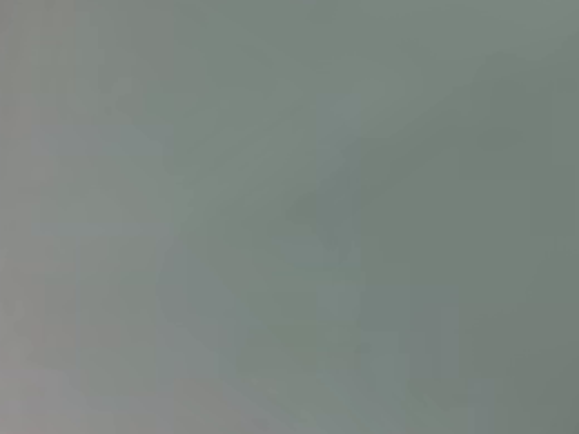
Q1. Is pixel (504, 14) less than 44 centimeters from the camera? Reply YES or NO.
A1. YES

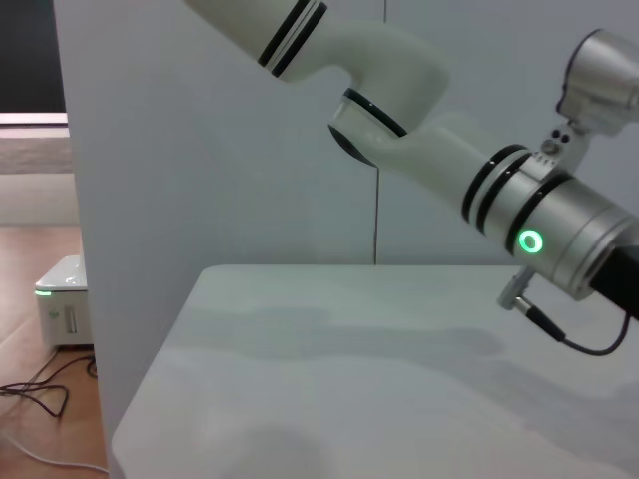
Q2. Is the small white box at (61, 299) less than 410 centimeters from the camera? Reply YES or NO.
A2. YES

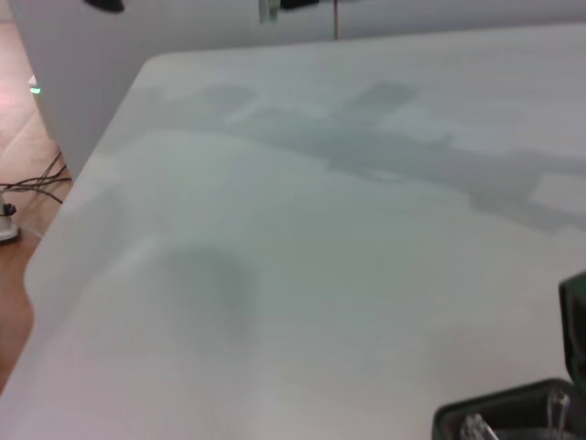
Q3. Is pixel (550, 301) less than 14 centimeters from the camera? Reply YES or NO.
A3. NO

